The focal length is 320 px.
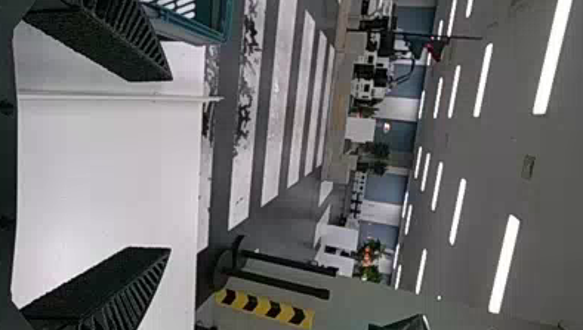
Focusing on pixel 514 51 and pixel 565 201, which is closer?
pixel 565 201

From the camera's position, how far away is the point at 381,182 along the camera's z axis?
14125 millimetres

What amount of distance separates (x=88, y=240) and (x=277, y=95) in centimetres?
303.5

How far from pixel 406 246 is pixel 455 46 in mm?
6705

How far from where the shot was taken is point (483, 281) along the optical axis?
4348 millimetres

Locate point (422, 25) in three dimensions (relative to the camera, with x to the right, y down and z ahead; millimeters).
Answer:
(5304, -5650, 13017)

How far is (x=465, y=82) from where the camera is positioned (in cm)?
698.5

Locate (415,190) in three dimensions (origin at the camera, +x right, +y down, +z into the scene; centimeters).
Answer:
(459.2, 93.8, 1200.9)

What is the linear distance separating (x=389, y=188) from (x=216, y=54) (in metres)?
13.00

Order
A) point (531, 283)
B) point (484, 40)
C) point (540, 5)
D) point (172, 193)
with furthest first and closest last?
point (484, 40) > point (540, 5) > point (531, 283) > point (172, 193)

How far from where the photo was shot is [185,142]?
1.918 ft

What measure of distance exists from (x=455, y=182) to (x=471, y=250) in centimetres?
198.8

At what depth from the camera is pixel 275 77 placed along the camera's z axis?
3.22 m

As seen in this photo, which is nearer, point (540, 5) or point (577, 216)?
point (577, 216)

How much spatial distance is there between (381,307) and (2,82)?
9.581 ft

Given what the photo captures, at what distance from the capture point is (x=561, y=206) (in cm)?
284.3

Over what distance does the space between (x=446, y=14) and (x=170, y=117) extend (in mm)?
12174

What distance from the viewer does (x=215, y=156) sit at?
2.25 metres

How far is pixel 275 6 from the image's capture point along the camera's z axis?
2.94 meters

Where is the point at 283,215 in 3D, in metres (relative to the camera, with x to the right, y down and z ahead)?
(-0.109, 0.665, 4.245)

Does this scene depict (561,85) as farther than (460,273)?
No

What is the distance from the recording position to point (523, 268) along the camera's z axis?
3337 mm

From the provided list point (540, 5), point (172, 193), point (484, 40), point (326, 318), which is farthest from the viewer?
point (484, 40)
